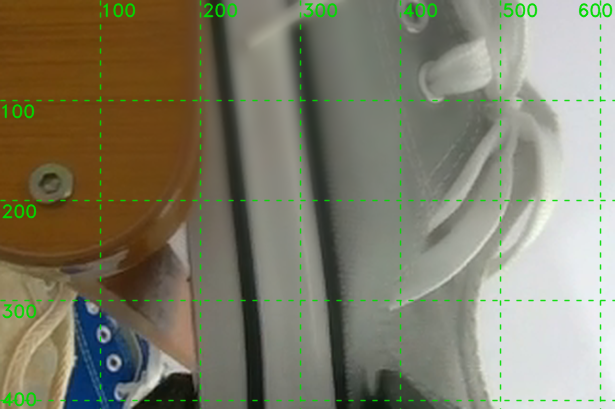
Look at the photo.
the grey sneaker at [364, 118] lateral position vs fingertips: 1.4 cm right.
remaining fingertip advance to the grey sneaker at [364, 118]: 3.0 cm.
